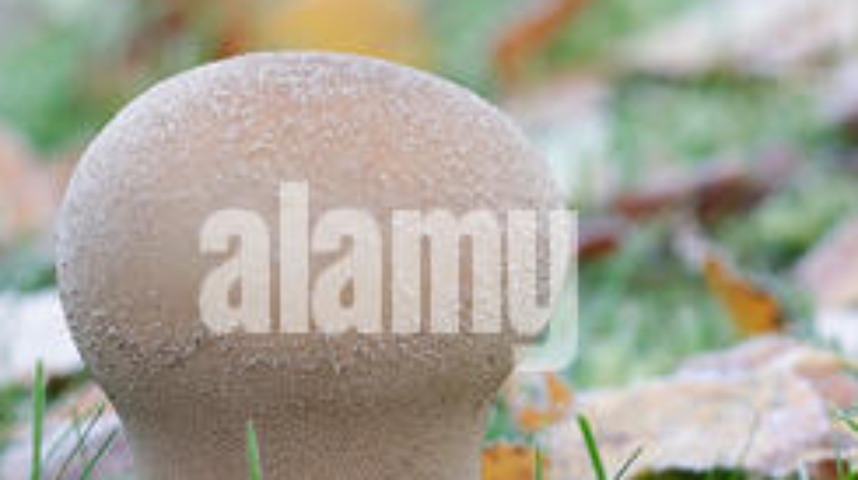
Q1. Can I get the width of the mushroom cap?
A. 0.155m
B. 0.033m
C. 0.071m
A1. C

Q2. Compare the depth of the fallen leaf at (705, 418) and the yellow leaf at (344, 15); which is closer to the camera?
A. the fallen leaf
B. the yellow leaf
A2. A

Q3. Give the depth of the puffball mushroom relative to the camera.
A. 0.351m
B. 0.240m
A3. A

Q4. Between the yellow leaf at (344, 15) and the puffball mushroom at (309, 334), what's the distance?
A. 0.219m
B. 0.121m
C. 0.720m
D. 0.397m
A4. D

